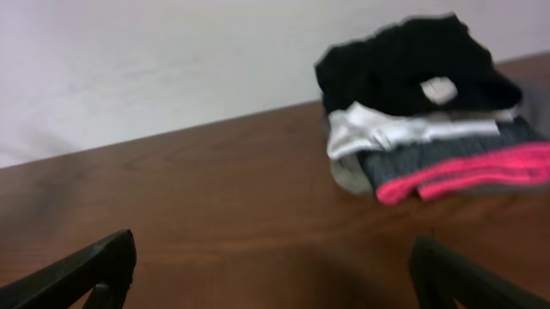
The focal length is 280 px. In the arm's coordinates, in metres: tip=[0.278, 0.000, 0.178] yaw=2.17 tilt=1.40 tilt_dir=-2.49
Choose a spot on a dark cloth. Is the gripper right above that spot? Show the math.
Dark cloth: pixel (371, 71)
Going straight down, the gripper lands: below the image
Error right in the image ≈ 0.098 m
Error up in the image ≈ 0.245 m
Image right, in the arm's axes = (cos(yaw), sin(yaw)) = (cos(2.17), sin(2.17)) = (-0.564, 0.826)
Image up, in the arm's axes = (-sin(yaw), cos(yaw)) = (-0.826, -0.564)
Move = error right × image right + error up × image up = 0.098 × (-0.564, 0.826) + 0.245 × (-0.826, -0.564) = (-0.258, -0.057) m
New position = tip + move = (0.278, 0.000) + (-0.258, -0.057) = (0.020, -0.057) m
Distance to move = √((-0.258)² + (-0.057)²) = 0.264 m
Lined up (within 0.02 m)? 0.264 ≥ 0.02, so no
